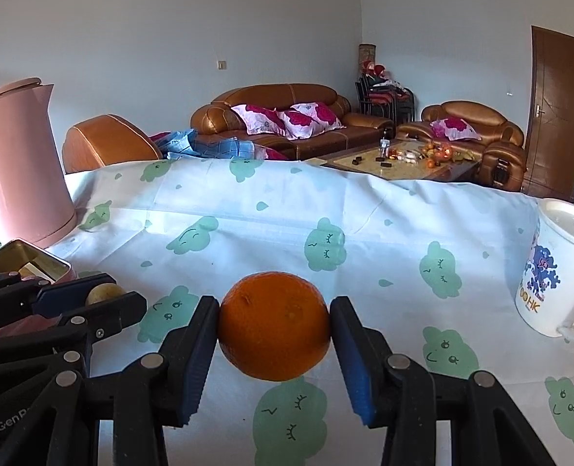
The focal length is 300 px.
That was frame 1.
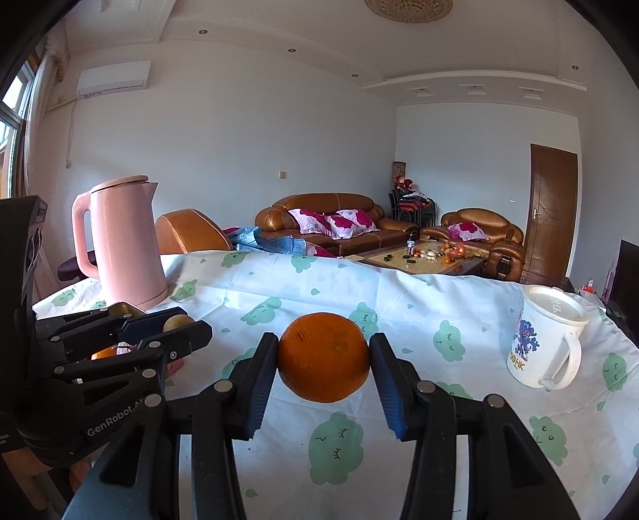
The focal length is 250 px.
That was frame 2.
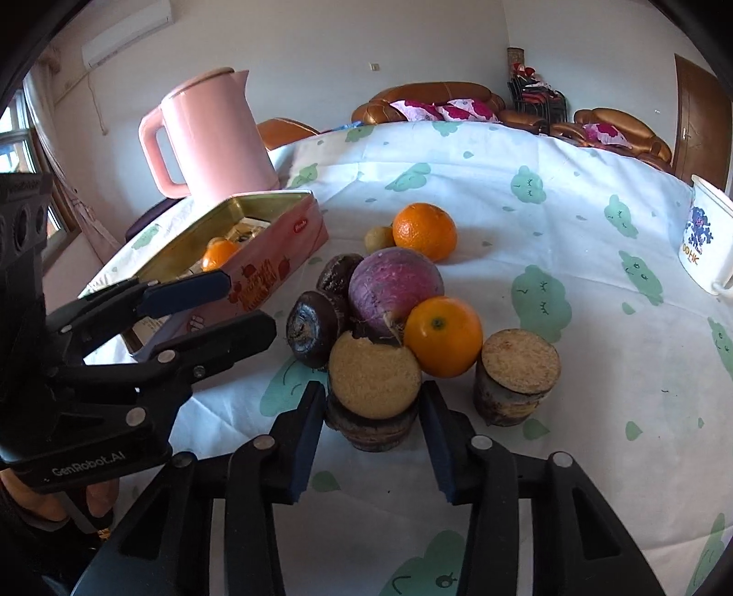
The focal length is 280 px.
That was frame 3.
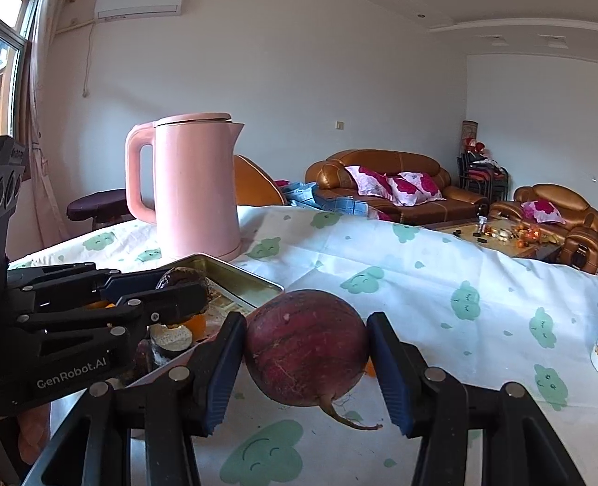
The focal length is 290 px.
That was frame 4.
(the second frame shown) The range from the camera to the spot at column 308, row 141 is 292 centimeters.
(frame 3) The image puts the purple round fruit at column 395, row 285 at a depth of 13 centimeters.
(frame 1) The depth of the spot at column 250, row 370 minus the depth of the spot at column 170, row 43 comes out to -201 centimeters.
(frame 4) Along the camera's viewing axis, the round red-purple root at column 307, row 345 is 9 centimeters out.
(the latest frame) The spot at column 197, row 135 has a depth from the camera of 36 centimeters.
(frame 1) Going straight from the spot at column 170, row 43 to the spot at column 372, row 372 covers 287 centimeters.
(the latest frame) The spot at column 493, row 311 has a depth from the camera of 30 centimeters.
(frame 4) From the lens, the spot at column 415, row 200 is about 259 centimeters away.
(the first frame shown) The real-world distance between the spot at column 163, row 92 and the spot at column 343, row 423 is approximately 275 centimeters.
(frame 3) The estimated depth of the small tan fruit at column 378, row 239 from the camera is 21 centimeters.
